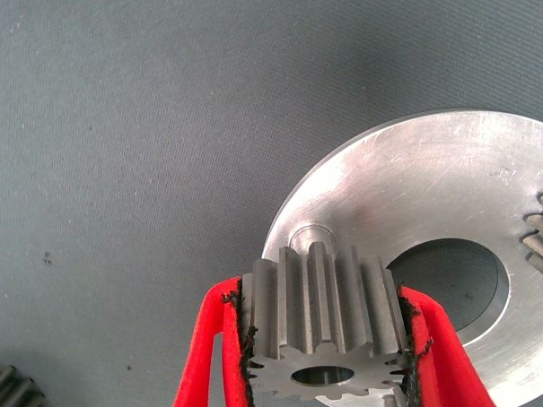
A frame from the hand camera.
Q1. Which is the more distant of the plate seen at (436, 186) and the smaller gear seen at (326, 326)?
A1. My answer is the plate.

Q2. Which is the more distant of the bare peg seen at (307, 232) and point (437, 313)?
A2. My answer is the bare peg seen at (307, 232).

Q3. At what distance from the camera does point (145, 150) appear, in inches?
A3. Around 4.9 inches.

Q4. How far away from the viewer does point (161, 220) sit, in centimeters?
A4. That's 13.2 centimeters.

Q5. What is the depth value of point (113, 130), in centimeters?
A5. It's about 12.2 centimeters away.

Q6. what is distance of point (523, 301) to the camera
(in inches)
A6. 4.9 inches or so.

